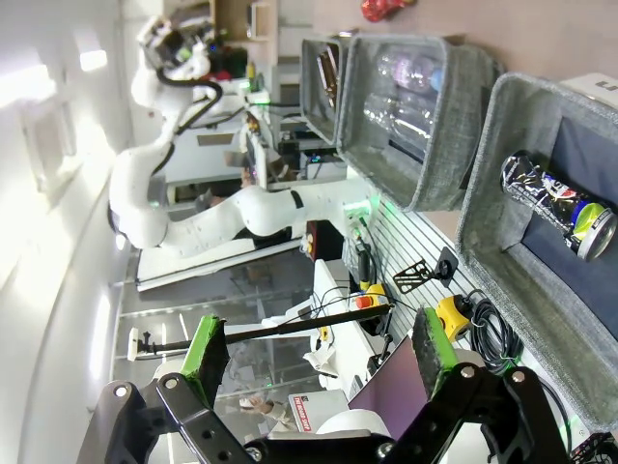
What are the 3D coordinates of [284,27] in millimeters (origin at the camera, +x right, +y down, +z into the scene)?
(-195, -1662, 2428)

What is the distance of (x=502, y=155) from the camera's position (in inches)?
13.16

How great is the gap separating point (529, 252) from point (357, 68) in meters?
0.427

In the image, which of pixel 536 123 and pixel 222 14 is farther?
pixel 222 14

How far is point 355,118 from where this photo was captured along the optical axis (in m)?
0.627

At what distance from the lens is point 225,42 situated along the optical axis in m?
2.252

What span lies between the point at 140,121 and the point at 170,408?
201.63 inches

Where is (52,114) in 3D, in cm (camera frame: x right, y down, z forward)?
(-230.4, -111.3, 242.1)

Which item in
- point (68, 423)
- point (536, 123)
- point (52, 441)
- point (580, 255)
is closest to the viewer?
point (580, 255)

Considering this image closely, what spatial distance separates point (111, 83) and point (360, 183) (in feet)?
13.720

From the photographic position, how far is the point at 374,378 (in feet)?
3.020

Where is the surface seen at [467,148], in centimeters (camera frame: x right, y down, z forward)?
(18.7, -10.6, 37.7)

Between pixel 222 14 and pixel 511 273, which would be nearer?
pixel 511 273

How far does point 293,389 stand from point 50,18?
4243 millimetres

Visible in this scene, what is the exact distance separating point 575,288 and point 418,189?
216 millimetres

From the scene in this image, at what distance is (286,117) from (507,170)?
2595mm

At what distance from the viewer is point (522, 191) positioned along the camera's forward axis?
0.306m

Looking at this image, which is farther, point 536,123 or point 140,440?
point 536,123

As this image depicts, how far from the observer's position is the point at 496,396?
0.294ft

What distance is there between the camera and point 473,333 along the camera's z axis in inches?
25.52

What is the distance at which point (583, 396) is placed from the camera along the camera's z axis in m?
0.224

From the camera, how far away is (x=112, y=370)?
9.395ft

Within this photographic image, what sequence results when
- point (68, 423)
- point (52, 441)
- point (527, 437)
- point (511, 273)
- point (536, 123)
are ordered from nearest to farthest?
point (527, 437)
point (536, 123)
point (511, 273)
point (52, 441)
point (68, 423)
